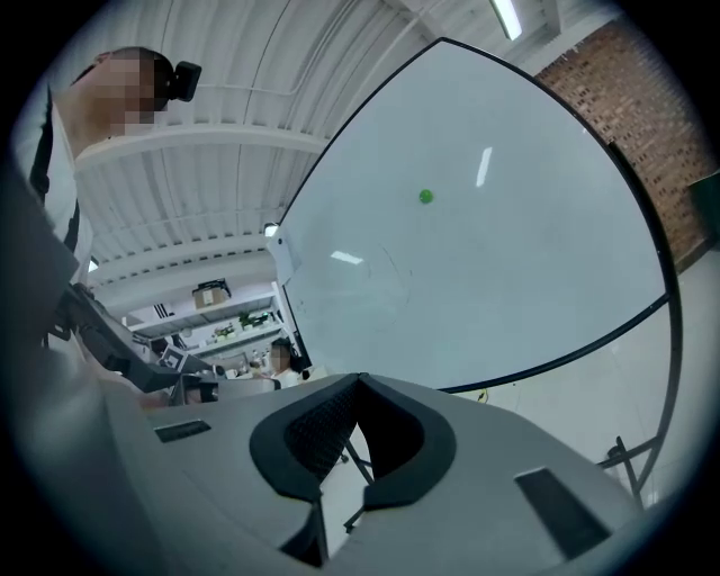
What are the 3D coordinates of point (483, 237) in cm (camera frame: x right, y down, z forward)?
(26.4, -10.4, 31.0)

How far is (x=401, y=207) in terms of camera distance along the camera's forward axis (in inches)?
16.68

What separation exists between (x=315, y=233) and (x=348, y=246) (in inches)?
7.62

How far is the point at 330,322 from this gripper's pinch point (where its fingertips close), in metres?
0.574

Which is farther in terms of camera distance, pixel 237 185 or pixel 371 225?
pixel 237 185

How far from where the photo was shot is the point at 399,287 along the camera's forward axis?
45.3 centimetres

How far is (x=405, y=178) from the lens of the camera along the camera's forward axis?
40.2 cm

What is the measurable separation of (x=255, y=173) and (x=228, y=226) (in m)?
0.930

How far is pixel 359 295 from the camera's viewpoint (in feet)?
1.796

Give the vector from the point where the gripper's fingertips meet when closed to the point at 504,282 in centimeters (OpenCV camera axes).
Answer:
(30.9, -6.1, 18.6)

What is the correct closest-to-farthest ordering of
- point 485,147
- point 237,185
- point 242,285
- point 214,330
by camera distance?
point 485,147, point 237,185, point 214,330, point 242,285

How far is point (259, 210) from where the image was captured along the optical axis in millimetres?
2069

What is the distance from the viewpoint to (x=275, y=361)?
142.5cm

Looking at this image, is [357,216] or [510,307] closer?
[510,307]

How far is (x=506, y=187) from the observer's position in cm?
25.9

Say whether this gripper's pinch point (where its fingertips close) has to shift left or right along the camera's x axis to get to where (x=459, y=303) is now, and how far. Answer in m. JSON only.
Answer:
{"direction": "right", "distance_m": 0.237}

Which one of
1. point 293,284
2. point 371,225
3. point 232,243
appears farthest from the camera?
point 232,243

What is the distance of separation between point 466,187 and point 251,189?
2.283 m

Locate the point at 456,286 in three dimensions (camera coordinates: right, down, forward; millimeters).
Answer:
(222, -1, 360)

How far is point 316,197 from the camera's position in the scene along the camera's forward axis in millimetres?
638

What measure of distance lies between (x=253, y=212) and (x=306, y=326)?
2.120 m

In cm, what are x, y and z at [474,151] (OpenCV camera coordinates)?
(26.1, -30.8, 28.3)

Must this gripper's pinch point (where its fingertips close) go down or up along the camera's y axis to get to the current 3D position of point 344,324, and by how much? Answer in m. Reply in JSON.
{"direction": "down", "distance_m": 0.086}

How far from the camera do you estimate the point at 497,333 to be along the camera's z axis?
0.306 metres

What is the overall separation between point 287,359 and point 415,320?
4.692 feet

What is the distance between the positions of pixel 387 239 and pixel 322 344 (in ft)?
1.740

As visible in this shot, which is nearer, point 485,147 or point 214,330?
point 485,147
